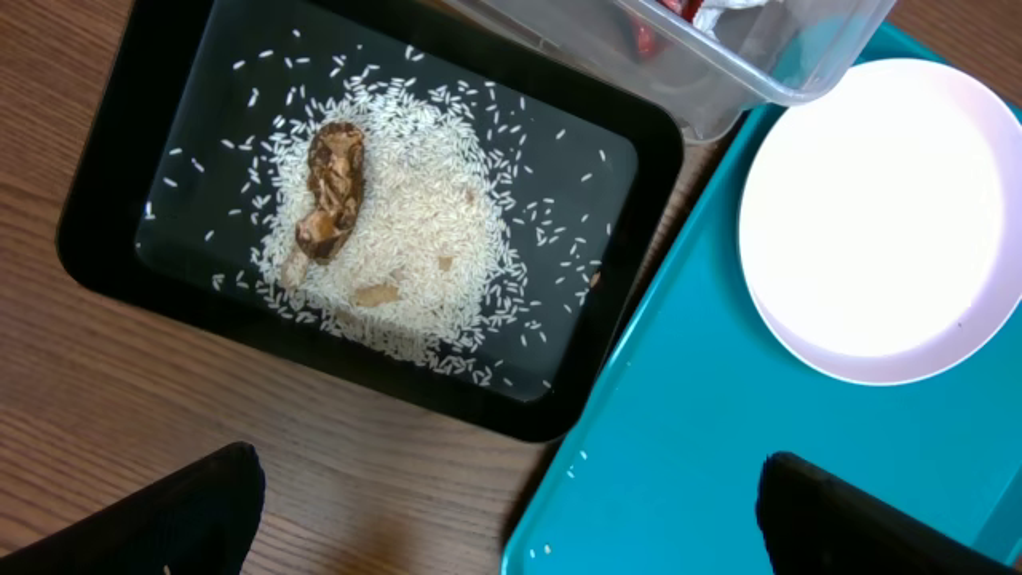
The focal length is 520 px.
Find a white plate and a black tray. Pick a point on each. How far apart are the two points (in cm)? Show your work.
White plate: pixel (882, 218), depth ≈ 31.1 cm
Black tray: pixel (144, 261), depth ≈ 28.3 cm
Gap in the image plane ≈ 42.7 cm
Depth gap = 31.1 - 28.3 = 2.8 cm
Distance = sqrt(gap in the image plane^2 + depth gap^2) = sqrt(42.7^2 + 2.8^2) = 42.8 cm
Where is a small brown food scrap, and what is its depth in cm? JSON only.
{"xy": [374, 296], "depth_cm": 29.2}
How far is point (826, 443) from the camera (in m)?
0.329
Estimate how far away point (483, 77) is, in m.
0.287
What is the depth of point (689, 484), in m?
0.324
